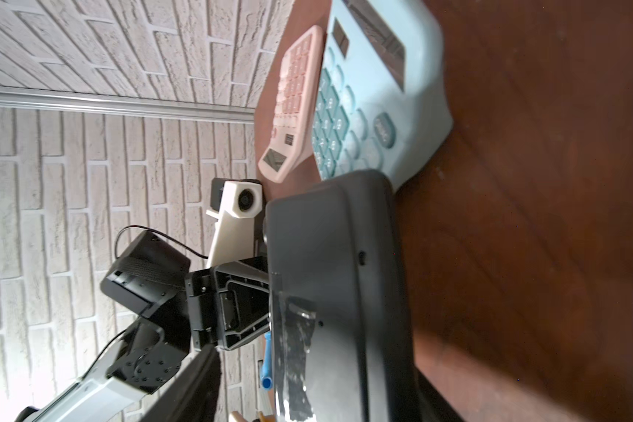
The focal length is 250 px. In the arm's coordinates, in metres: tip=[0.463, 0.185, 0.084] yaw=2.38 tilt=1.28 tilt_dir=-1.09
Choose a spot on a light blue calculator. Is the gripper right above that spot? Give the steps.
Light blue calculator: at (382, 120)
Spot straight below the gripper: (452, 326)
Gap right in the picture ≈ -0.017 m
Gap up in the picture ≈ 0.087 m
Picture right, in the arm's axes = (cos(yaw), sin(yaw)) = (cos(2.38), sin(2.38)) = (-0.724, 0.690)
Picture up, in the arm's axes = (-sin(yaw), cos(yaw)) = (-0.690, -0.724)
Move = gap right × picture right + gap up × picture up = -0.017 × (-0.724, 0.690) + 0.087 × (-0.690, -0.724) = (-0.048, -0.075) m
Goal = tip + move = (0.463, 0.185) + (-0.048, -0.075) = (0.415, 0.110) m
Length of the move = √((-0.048)² + (-0.075)²) = 0.089 m
Lined up (within 0.02 m)? 0.089 ≥ 0.02, so no
